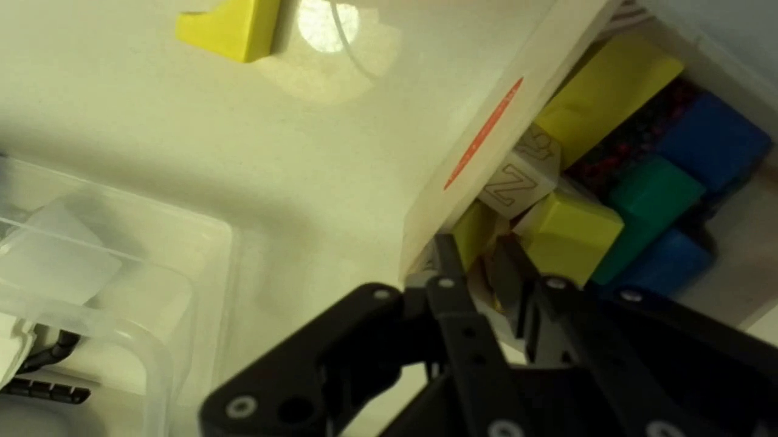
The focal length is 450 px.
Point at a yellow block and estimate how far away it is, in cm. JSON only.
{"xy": [231, 31], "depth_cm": 17.6}
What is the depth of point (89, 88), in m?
0.220
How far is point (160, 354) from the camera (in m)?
0.140
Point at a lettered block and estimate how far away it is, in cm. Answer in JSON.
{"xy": [523, 182], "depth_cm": 18.1}
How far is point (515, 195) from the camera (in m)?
0.185
